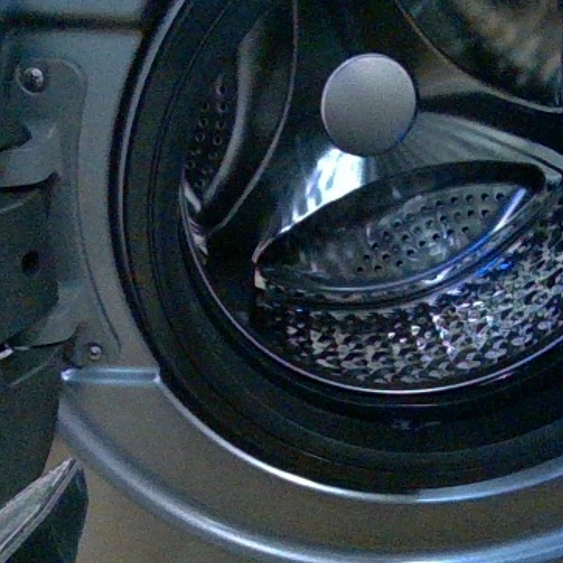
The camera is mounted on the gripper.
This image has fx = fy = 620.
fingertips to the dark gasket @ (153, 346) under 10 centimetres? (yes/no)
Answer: No.
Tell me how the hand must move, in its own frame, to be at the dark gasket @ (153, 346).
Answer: Left 8.4 centimetres, down 11.1 centimetres, forward 25.8 centimetres.
